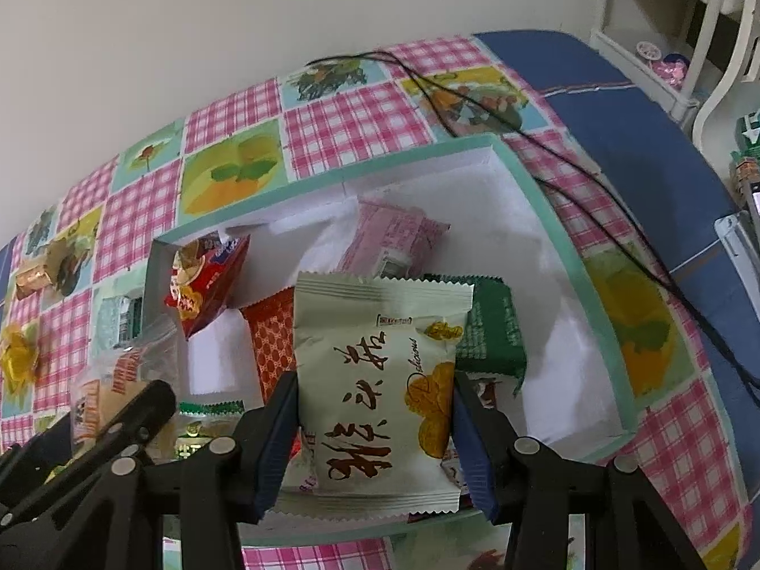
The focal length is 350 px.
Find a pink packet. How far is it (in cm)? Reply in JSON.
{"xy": [393, 242], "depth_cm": 19.7}
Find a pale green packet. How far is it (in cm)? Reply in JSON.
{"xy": [374, 344], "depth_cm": 11.2}
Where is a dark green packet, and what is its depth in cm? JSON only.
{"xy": [491, 349], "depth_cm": 14.7}
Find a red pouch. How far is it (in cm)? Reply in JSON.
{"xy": [208, 264], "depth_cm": 19.6}
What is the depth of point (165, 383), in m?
0.14
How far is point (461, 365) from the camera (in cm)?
14.7
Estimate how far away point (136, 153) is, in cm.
35.6
